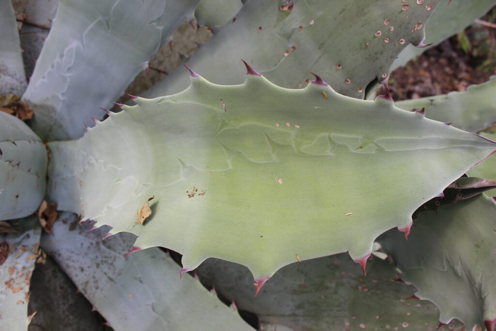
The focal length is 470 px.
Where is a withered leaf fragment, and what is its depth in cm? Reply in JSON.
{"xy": [47, 215], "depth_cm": 37.0}
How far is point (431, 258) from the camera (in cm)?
31.4
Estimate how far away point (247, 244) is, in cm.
27.2
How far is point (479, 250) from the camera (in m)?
0.280
